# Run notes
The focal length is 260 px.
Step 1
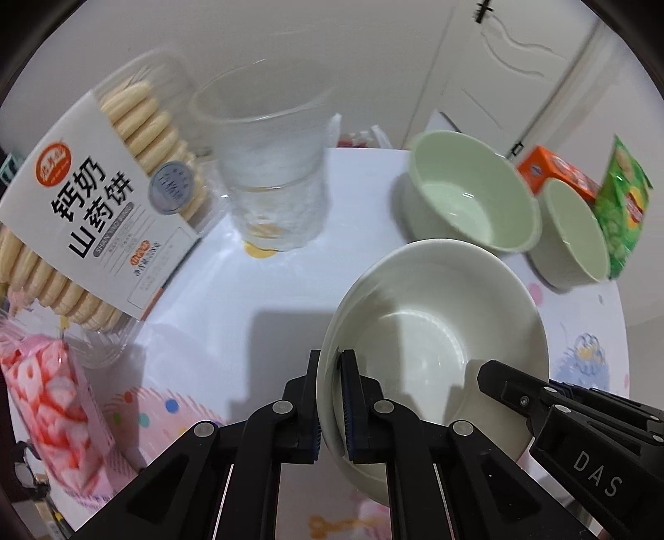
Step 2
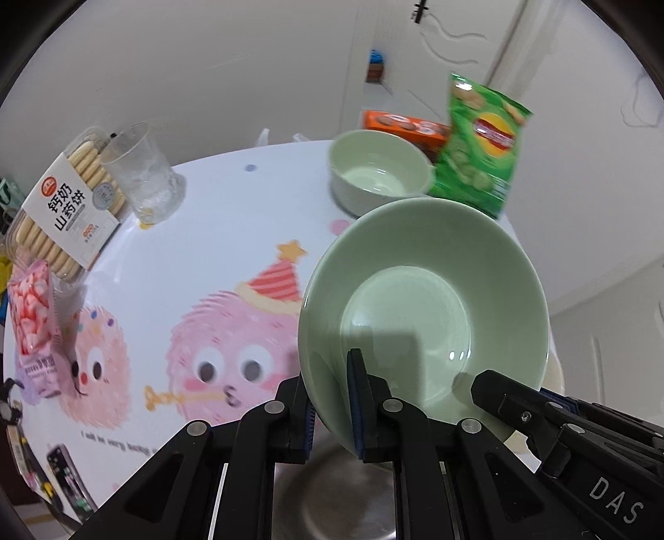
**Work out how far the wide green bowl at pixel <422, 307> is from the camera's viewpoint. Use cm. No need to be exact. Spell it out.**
fourteen centimetres

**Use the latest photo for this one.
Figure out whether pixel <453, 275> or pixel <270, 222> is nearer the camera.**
pixel <453, 275>

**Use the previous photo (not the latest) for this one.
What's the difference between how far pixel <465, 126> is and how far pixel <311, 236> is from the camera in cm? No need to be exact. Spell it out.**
one hundred five centimetres

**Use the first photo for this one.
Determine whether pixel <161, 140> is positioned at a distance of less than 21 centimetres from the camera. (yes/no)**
yes

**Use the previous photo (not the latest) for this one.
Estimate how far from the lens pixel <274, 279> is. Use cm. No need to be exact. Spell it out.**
eighteen centimetres

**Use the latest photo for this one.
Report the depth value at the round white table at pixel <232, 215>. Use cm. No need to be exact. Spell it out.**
twenty-eight centimetres

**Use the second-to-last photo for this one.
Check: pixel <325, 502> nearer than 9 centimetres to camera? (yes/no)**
no

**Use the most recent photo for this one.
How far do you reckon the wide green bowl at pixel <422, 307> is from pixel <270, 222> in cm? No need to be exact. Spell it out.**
twenty centimetres

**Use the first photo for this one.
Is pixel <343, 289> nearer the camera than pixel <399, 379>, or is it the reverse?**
pixel <399, 379>

